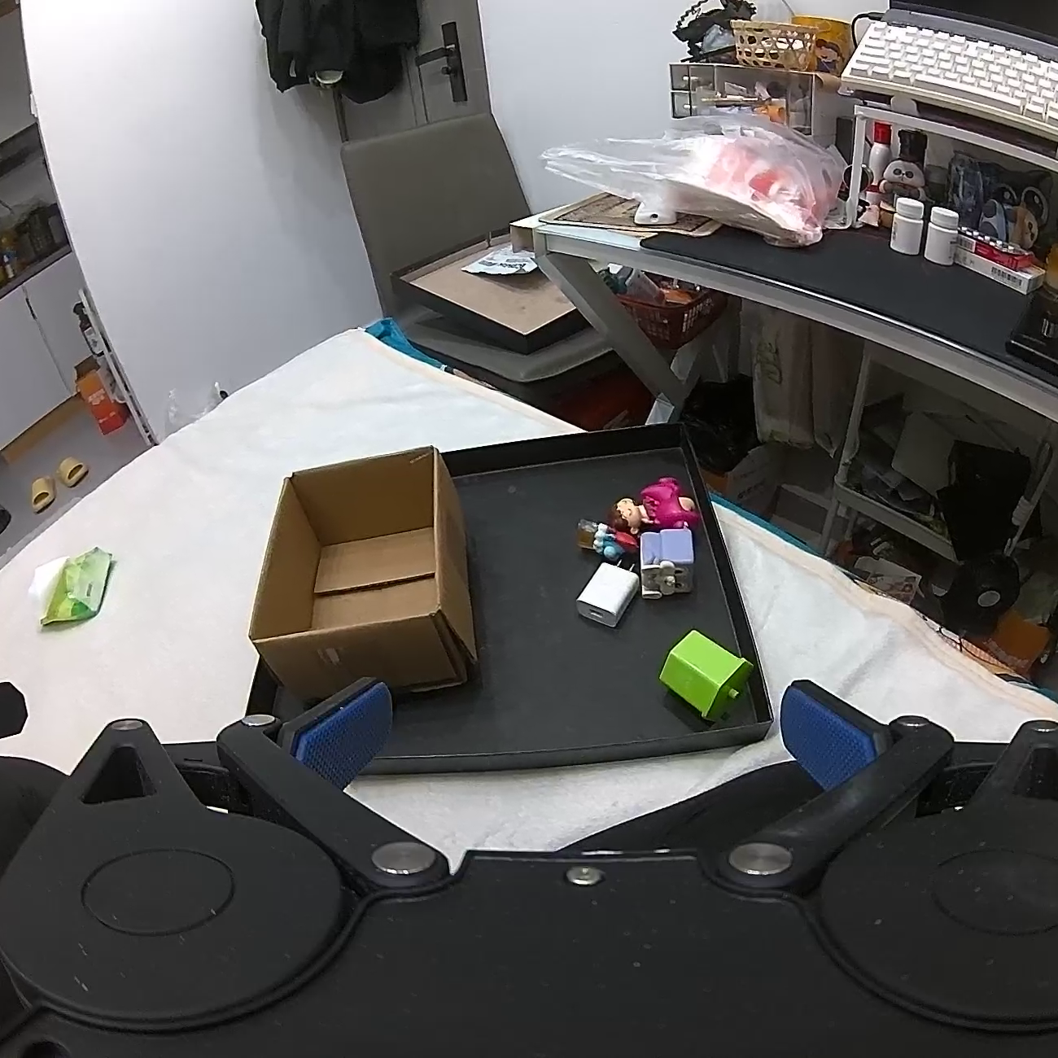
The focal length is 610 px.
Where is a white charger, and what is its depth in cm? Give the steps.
Location: (614, 585)
Edges: (592, 619), (623, 569)
Apparent size = √((623 - 592)² + (619 - 569)²) = 59 px
Real size ≈ 5.1 cm
Depth = focal length · real size / apparent size = 610 · 5.1 / 59 = 52.7 cm
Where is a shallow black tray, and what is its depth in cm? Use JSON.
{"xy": [564, 688], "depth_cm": 46.4}
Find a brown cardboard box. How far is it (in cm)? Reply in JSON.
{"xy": [365, 563], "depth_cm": 56.2}
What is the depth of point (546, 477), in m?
0.64
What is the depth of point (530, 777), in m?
0.41
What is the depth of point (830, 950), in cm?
4.2
